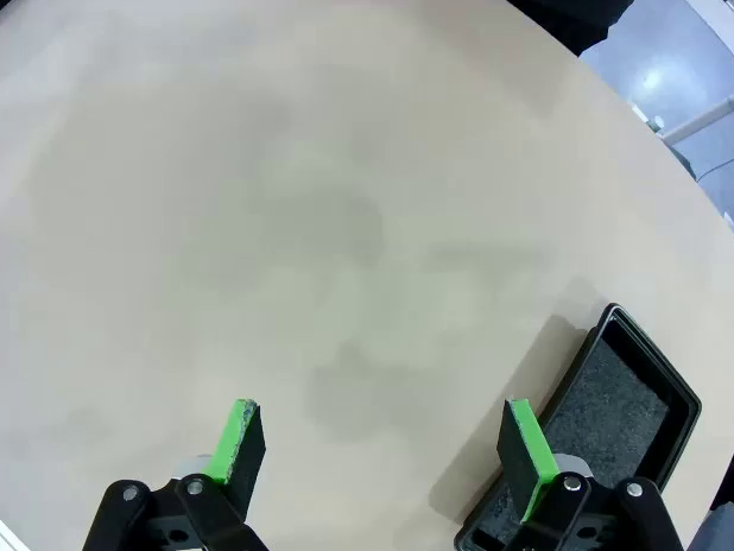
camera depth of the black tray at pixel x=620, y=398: 26 cm
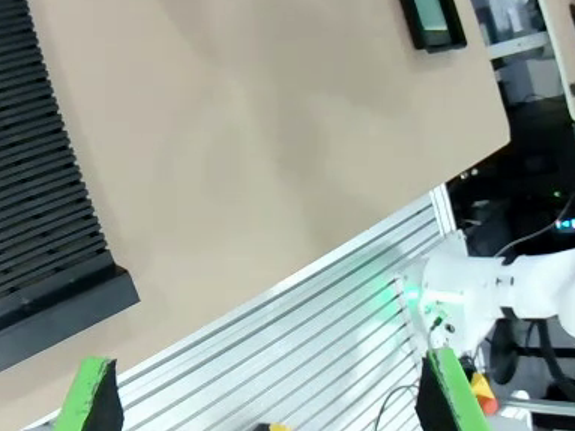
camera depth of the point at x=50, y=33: 46 cm
